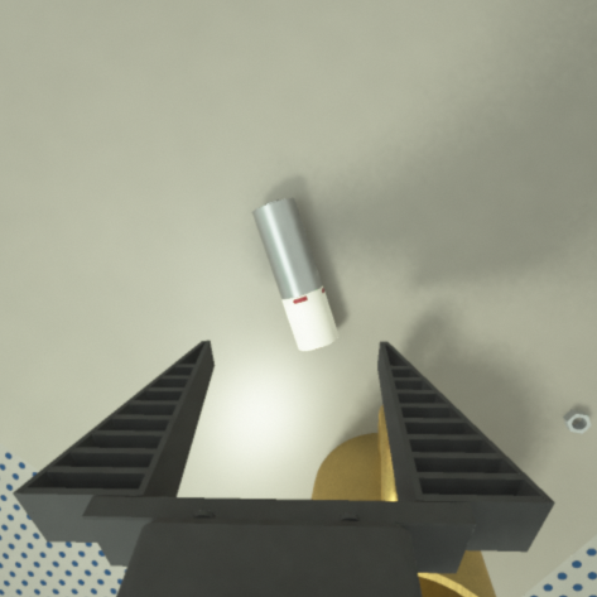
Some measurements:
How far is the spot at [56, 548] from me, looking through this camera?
113.6 cm

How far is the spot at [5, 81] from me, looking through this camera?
21.0 cm

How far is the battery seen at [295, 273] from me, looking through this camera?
18.3 cm

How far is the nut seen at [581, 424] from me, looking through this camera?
19.2 cm

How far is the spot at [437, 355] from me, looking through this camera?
20.0 cm

